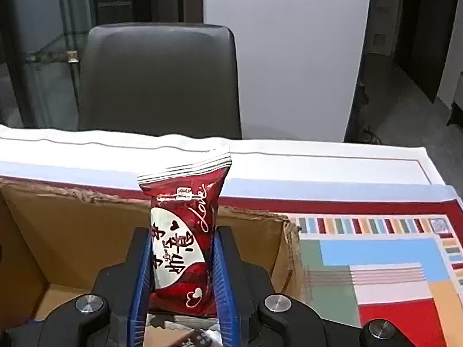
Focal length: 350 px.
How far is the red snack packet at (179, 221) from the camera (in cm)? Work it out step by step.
True size ≈ 5.0 cm
Edge pixels: (170, 312), (185, 164)
Size in the image = √((185 - 170)² + (312 - 164)²) = 149 px
Distance from the camera = focal length × true size / size in the image = 350 × 5.0 / 149 = 11.7 cm
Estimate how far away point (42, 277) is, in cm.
32.4
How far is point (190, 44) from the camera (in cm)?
77.5
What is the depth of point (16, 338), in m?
0.068
